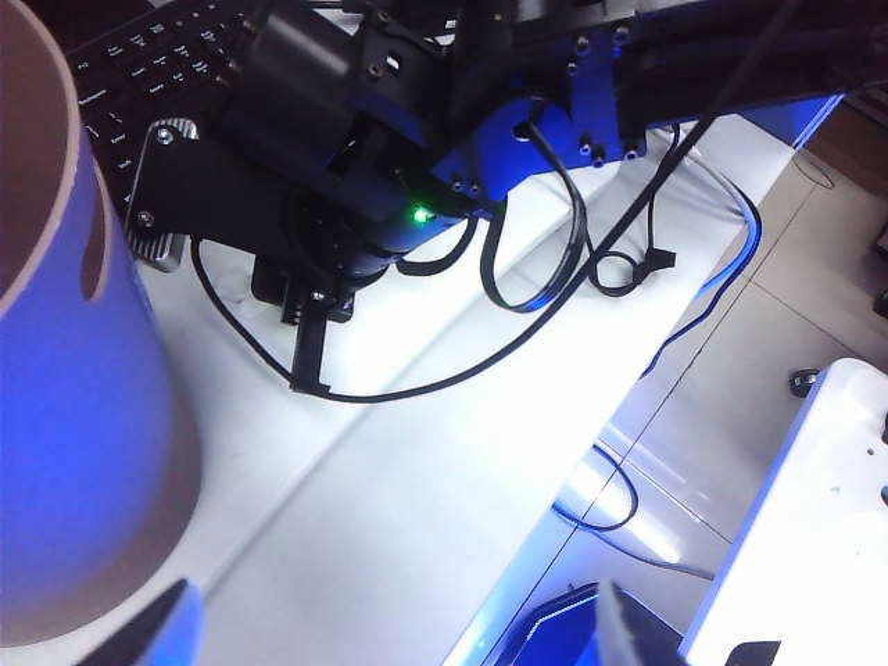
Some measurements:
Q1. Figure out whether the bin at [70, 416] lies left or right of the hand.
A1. In this image, the bin at [70, 416] sits on the gripper's left.

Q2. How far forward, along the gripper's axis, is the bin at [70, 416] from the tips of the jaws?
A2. Along the tool axis, the bin at [70, 416] sits beyond the tool tip by 8.1 cm.

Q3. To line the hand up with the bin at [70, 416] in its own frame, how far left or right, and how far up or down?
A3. To center the bin at [70, 416] on the tool axis, the gripper moves 10.2 cm left and 2.9 cm down.

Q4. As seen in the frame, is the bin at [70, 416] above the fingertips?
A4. Yes.

